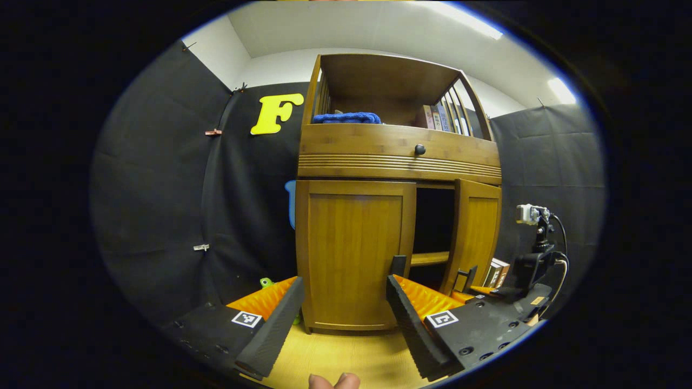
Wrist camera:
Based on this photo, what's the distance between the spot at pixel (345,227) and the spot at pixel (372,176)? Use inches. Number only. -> 5.7
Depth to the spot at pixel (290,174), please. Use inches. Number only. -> 32.6
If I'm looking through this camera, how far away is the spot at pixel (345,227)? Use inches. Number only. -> 15.4
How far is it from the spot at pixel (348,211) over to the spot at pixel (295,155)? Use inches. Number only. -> 22.8
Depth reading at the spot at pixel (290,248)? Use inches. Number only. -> 32.8
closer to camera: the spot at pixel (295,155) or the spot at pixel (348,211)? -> spot at pixel (348,211)
